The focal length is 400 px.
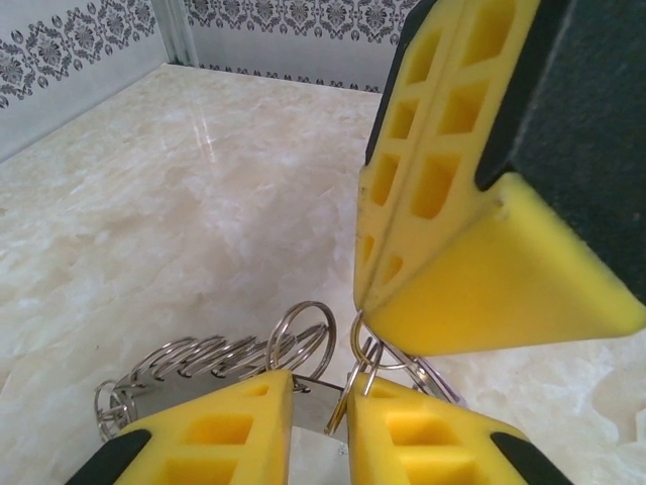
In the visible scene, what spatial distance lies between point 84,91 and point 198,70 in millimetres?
170

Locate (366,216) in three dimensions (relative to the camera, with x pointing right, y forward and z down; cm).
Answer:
(1.0, 8.3, -0.6)

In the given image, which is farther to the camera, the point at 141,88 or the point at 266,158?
the point at 141,88

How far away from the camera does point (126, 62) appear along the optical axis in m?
0.629

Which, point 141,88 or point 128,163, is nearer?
point 128,163

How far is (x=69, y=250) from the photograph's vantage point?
35.5cm

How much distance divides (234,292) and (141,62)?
0.534 metres

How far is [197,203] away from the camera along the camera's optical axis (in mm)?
392

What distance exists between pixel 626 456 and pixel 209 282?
0.952 feet

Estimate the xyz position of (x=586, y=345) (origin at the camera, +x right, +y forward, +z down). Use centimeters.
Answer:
(18.2, 26.3, 6.6)

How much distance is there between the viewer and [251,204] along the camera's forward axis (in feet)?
1.269

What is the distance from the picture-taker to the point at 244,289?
31.4cm

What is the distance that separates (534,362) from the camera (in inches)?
10.13

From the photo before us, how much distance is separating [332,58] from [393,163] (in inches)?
23.65

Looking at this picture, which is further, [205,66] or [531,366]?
[205,66]

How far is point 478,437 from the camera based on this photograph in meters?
0.063

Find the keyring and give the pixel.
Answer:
[315,403]

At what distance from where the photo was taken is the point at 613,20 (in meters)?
0.043
